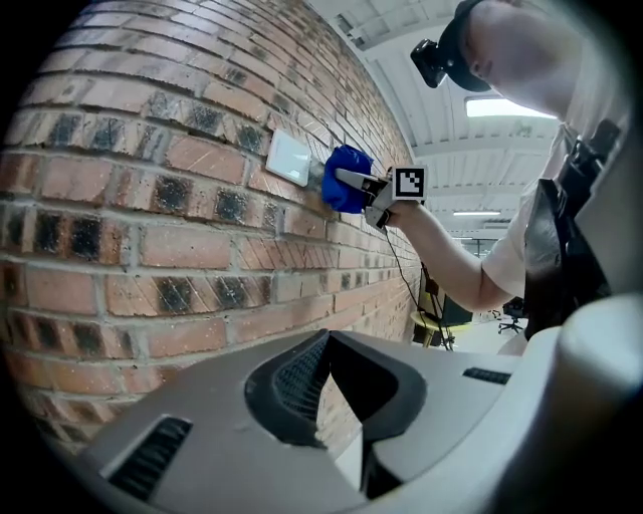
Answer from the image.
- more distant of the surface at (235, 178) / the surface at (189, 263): the surface at (235, 178)
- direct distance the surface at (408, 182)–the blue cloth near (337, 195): 14.6 cm
